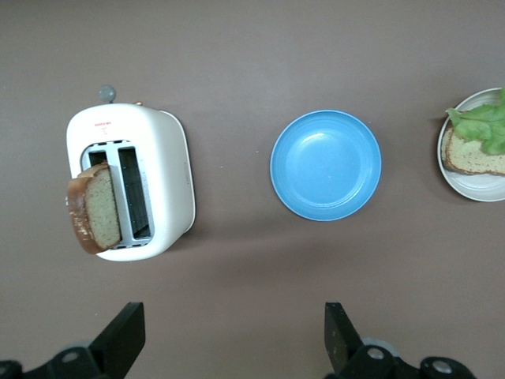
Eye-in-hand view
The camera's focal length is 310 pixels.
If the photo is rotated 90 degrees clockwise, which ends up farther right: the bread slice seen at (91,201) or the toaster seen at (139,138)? The toaster.
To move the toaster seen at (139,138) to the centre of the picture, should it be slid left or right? Right.
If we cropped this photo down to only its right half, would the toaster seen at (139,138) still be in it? No.
